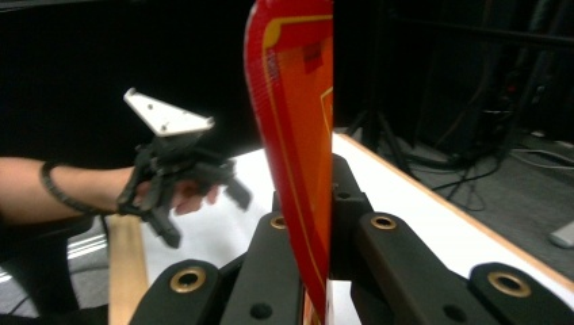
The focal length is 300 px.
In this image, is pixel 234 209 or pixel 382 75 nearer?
pixel 234 209

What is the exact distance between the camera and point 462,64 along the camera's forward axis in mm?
1357

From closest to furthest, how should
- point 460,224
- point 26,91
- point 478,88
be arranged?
point 460,224
point 26,91
point 478,88

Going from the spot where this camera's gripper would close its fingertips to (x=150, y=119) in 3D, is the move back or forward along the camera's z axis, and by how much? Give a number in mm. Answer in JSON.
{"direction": "forward", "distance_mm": 195}

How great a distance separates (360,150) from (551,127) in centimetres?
182.5

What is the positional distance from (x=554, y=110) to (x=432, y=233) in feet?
6.26

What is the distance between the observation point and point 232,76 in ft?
3.65

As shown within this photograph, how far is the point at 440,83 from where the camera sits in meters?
1.47

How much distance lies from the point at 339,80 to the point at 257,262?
1.64m

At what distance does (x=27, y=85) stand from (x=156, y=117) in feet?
2.25

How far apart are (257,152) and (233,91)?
50.2 cm

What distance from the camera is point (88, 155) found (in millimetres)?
890

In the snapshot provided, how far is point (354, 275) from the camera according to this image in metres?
0.08

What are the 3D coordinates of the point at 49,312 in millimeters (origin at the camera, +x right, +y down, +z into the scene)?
(-441, 279, 544)

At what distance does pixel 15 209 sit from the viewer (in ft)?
1.34

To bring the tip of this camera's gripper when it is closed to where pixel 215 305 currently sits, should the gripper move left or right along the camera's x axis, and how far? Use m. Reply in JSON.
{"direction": "left", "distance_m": 0.022}

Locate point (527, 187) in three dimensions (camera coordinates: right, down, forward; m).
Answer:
(1.249, 0.132, 1.512)

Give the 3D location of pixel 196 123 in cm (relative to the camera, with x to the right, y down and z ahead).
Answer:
(-9.7, -4.1, 32.0)

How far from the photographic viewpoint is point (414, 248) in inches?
2.45

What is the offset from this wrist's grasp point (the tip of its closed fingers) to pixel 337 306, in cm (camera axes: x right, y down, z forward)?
(5.9, 18.4, 27.3)

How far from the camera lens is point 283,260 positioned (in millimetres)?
61

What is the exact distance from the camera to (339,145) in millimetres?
729

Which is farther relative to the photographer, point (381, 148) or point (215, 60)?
point (381, 148)

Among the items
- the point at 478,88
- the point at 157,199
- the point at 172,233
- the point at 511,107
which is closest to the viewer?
the point at 172,233

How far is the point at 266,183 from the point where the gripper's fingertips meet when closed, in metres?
0.51

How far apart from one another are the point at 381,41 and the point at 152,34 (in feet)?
3.57
